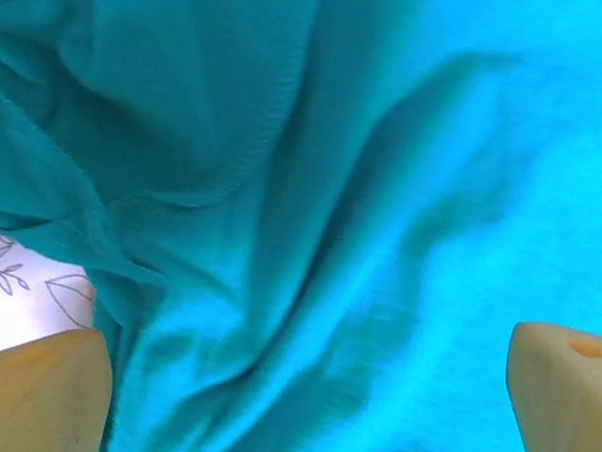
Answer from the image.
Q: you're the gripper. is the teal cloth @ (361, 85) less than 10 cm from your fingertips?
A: Yes.
